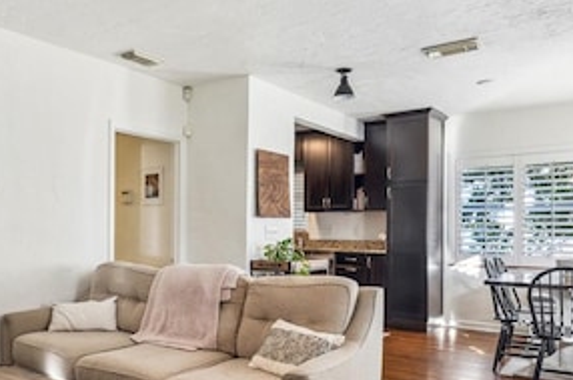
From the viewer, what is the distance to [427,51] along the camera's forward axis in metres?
4.55

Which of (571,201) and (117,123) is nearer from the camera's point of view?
(117,123)

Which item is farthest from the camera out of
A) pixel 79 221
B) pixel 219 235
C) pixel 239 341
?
pixel 219 235

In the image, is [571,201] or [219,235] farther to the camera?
[571,201]

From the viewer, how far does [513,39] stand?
14.4 ft

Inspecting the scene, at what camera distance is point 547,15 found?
12.9ft

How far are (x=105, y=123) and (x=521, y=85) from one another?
13.5ft

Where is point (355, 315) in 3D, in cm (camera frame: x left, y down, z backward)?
(-35, 71, -307)

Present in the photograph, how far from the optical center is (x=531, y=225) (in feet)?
22.7

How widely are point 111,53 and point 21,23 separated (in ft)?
2.71

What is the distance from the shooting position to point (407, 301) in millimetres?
6797

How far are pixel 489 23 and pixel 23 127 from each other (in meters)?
3.36

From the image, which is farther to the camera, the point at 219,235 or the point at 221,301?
the point at 219,235

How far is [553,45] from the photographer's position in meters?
4.60

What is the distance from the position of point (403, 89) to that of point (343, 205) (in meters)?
2.07

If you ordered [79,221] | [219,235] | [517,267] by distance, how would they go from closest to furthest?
[79,221] < [219,235] < [517,267]

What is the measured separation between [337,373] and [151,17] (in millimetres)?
2523

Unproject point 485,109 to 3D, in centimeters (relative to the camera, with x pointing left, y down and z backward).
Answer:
(-229, -95, -713)

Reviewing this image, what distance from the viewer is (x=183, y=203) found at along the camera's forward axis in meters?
5.22

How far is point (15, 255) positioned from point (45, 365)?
93cm

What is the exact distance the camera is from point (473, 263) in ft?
23.4

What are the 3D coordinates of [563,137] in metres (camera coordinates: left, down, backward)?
(-3.01, -0.57, -6.84)

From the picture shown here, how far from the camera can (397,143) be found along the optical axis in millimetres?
7044
